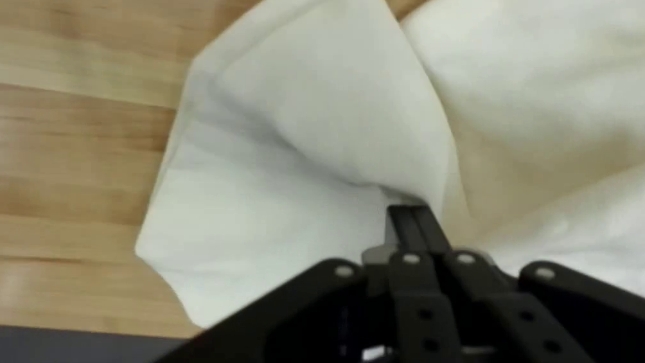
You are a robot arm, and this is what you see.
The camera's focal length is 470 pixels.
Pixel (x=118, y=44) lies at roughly 21.3 cm from the camera.
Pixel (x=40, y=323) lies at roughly 30.9 cm from the camera.
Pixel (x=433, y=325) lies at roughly 9.1 cm from the camera.
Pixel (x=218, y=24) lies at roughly 21.1 cm from the camera.
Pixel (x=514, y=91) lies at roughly 20.6 cm from the camera.
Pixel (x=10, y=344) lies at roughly 165.4 cm from the camera.
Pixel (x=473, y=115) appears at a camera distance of 21.0 cm.
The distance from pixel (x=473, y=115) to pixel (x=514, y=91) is 2.0 cm.
